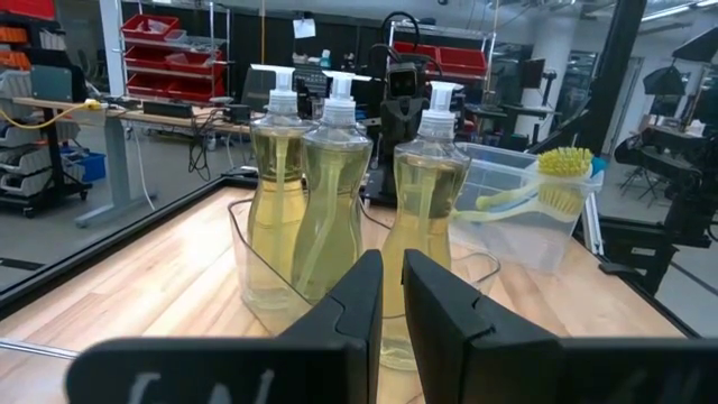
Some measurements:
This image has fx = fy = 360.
**Checking: how far is point (508, 140) from my camera right now?**
4.14 m

**is point (683, 70) behind point (61, 156) depth-wise**
yes

**closer one? point (40, 327) / point (230, 89)**
point (40, 327)

**How far apart, point to point, are point (61, 156) and point (303, 24)?**
3.49 m

**Point (264, 217) is less than 0.71 m from camera, true?**
yes

